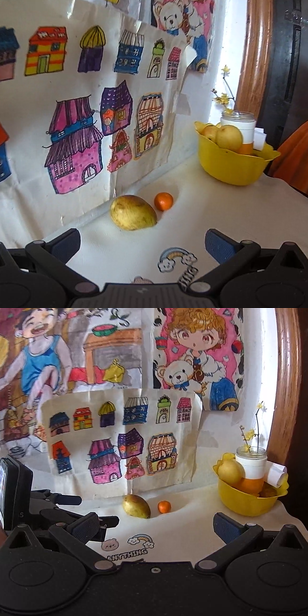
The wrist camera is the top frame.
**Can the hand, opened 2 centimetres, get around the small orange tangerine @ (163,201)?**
No

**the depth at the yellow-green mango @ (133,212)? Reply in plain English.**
The depth is 26.2 centimetres.

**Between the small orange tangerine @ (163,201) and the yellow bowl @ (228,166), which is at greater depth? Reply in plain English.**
That would be the yellow bowl.

